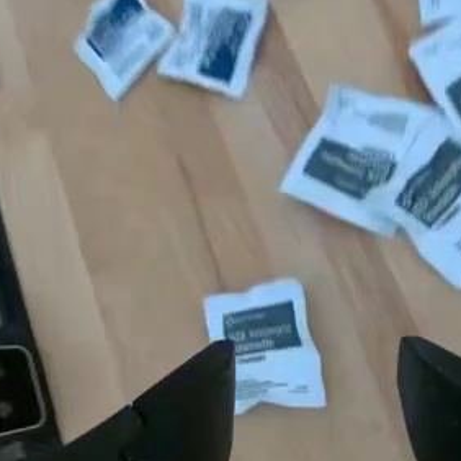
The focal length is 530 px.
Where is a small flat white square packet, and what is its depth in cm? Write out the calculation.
Location: (265, 345)
Endpoints: (251, 289), (279, 406)
Apparent size = sqrt((279 - 251)^2 + (406 - 289)^2) = 120 px
True size: about 5.2 cm
Distance from the camera = focal length * true size / apparent size = 530 * 5.2 / 120 = 23.0 cm
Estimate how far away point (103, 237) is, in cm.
27.2
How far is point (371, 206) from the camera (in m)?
0.220
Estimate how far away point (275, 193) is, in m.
0.240
